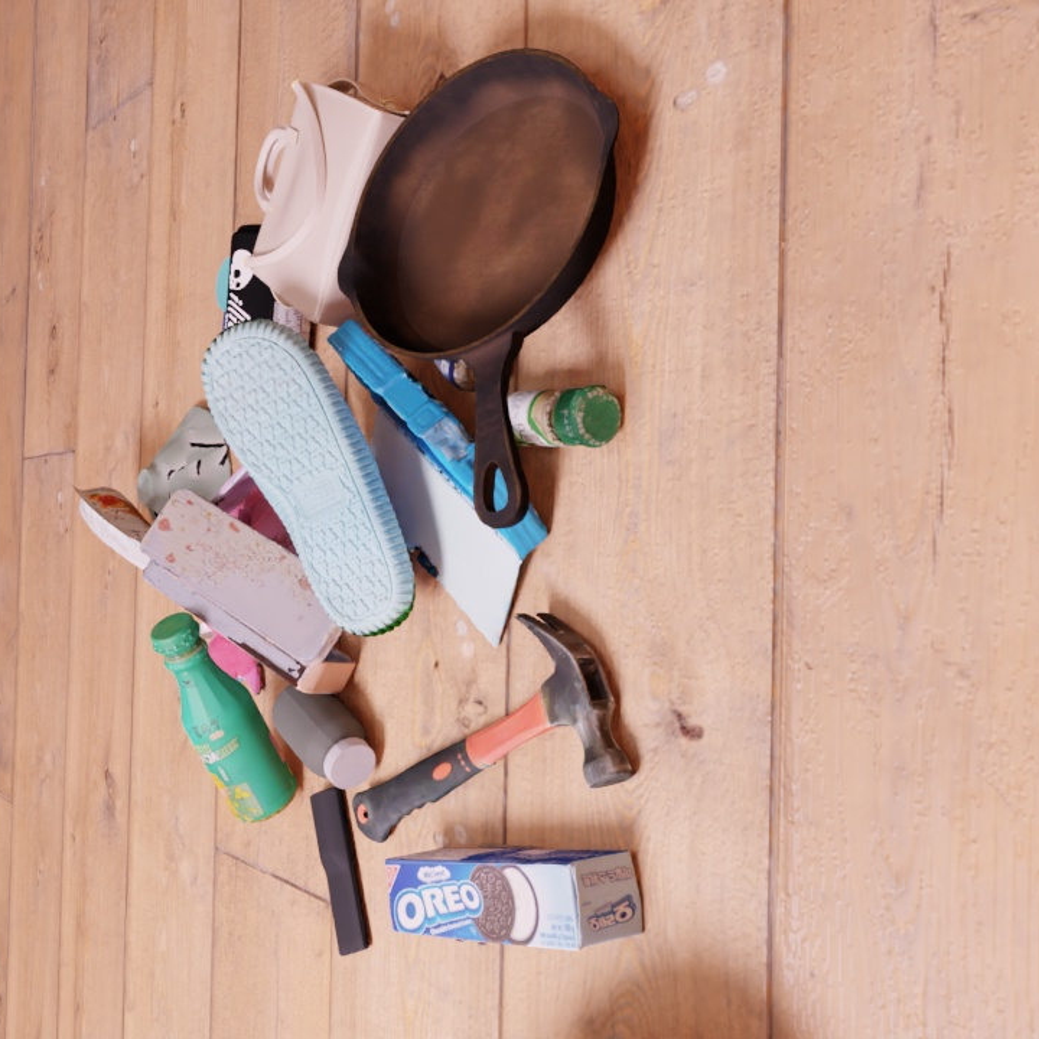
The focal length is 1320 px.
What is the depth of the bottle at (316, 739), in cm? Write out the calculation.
Opposite edges: (284, 688), (365, 783)
True span ≈ 10.8 cm
Span in the image = √((365 − 284)² + (783 − 688)²) = 125 px
Depth = focal length × true span ÷ span in the image = 1320 × 10.8 ÷ 125 = 114.0 cm
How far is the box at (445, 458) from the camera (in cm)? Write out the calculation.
Opposite edges: (328, 339), (519, 570)
True span ≈ 23.2 cm
Span in the image = √((519 − 328)² + (570 − 339)²) = 300 px
Depth = focal length × true span ÷ span in the image = 1320 × 23.2 ÷ 300 = 102.1 cm
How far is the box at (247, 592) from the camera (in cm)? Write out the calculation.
Opposite edges: (151, 522), (354, 664)
True span ≈ 22.1 cm
Span in the image = √((354 − 151)² + (664 − 522)²) = 248 px
Depth = focal length × true span ÷ span in the image = 1320 × 22.1 ÷ 248 = 117.6 cm
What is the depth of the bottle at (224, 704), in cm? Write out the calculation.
Opposite edges: (163, 618), (273, 816)
True span ≈ 20.6 cm
Span in the image = √((273 − 163)² + (816 − 618)²) = 227 px
Depth = focal length × true span ÷ span in the image = 1320 × 20.6 ÷ 227 = 119.8 cm
